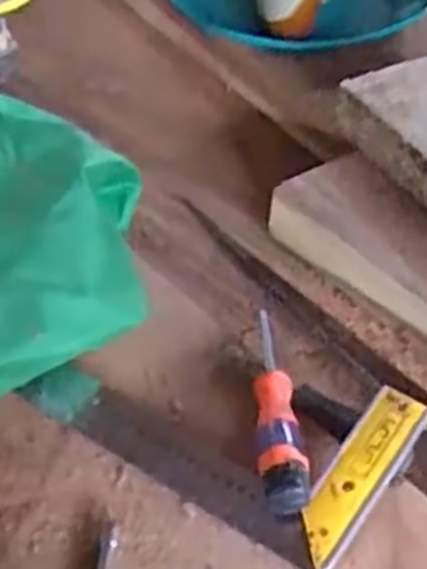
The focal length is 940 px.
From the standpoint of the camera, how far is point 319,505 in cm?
56.5

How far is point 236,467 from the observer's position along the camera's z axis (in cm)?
59.6

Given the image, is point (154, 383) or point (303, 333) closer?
point (154, 383)

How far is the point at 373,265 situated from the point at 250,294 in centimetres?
12.2

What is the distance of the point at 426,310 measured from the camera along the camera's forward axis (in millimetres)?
703

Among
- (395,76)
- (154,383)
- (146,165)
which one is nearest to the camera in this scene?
(154,383)

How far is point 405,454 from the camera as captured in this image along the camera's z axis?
58.1 centimetres

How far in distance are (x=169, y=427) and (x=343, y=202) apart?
30.6cm

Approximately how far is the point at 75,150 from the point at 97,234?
0.215 feet

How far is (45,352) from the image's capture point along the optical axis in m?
0.623

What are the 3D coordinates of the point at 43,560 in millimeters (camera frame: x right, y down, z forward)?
(-103, 166, 557)

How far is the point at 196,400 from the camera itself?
644mm

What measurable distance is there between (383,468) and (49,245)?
26.5 cm

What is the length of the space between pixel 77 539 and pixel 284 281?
0.334 m

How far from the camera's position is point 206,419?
0.631 metres

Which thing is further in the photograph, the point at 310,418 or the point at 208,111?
the point at 208,111

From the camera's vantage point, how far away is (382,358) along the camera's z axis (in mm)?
752

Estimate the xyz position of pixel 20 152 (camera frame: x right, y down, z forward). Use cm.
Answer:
(-12.8, -8.7, 65.8)

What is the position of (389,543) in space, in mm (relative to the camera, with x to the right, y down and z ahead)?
(110, 162, 568)

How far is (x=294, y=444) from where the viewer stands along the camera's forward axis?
585 millimetres

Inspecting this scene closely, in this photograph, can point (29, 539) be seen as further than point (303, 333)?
No

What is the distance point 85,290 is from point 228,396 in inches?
4.77

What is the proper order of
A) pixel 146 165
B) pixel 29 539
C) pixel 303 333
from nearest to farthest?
pixel 29 539 → pixel 303 333 → pixel 146 165
